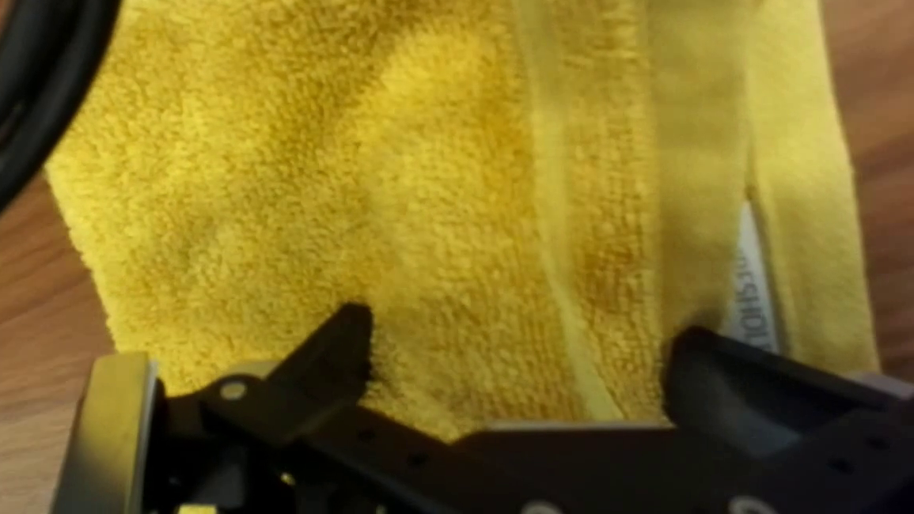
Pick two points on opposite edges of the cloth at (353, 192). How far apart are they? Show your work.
True size ≈ 19.7 cm
Opposite edges: (53, 192), (854, 192)
Size in pixels = 854 - 53 = 801 px
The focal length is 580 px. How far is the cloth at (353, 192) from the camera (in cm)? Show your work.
Distance from the camera = focal length × true size / size in pixels = 580 × 19.7 / 801 = 14.3 cm
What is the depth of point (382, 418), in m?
0.089
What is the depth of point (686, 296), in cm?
13.2
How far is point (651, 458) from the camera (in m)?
0.089
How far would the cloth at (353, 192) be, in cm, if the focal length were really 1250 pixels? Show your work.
Distance from the camera = focal length × true size / size in pixels = 1250 × 19.7 / 801 = 30.7 cm
